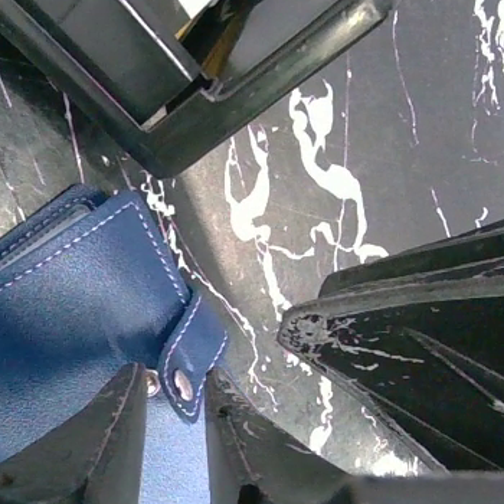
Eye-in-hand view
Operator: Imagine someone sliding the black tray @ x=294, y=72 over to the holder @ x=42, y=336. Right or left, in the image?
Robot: left
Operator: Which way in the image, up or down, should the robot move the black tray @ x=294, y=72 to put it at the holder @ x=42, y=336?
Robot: down
